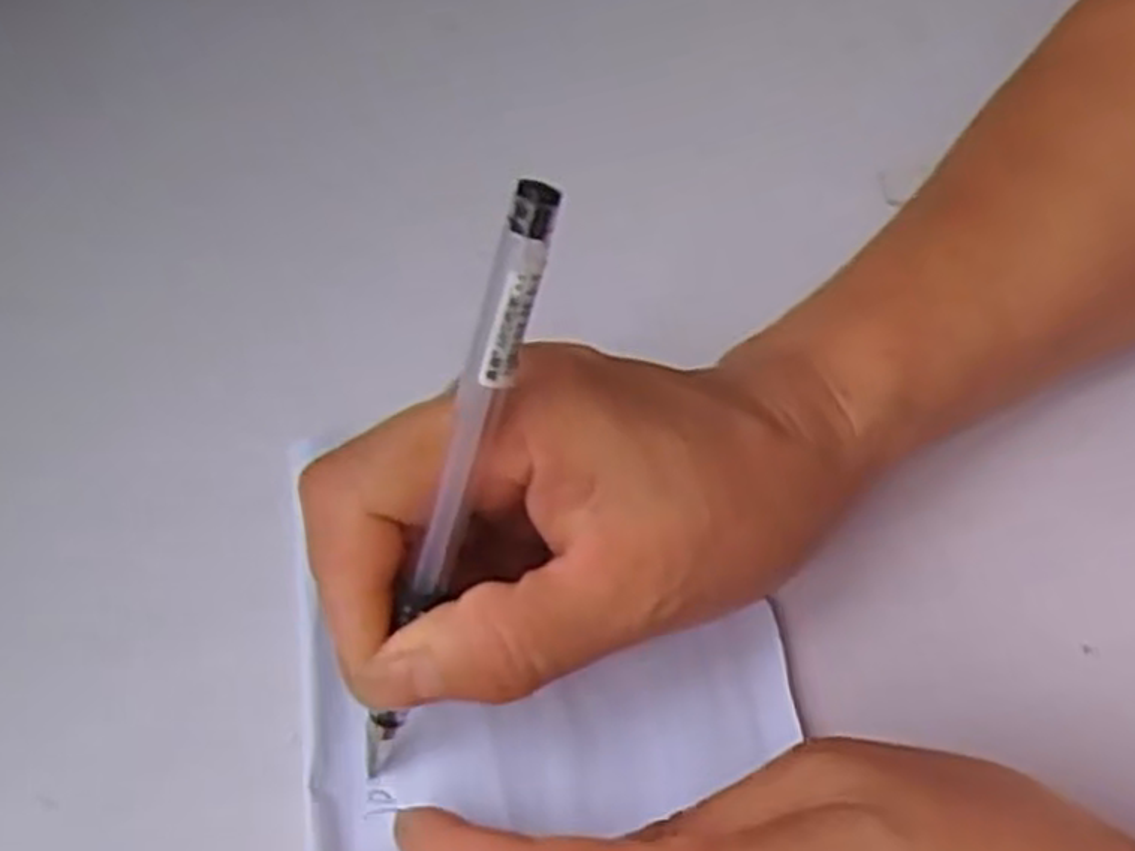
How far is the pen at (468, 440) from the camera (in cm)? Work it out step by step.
Edges: (547, 183), (370, 776)
True size across the line of sight ≈ 12.5 cm
Apparent size = √((547 − 370)² + (776 − 183)²) = 619 px
Focal length ≈ 1050 px
Depth = focal length × true size ÷ apparent size = 1050 × 12.5 ÷ 619 = 21.2 cm
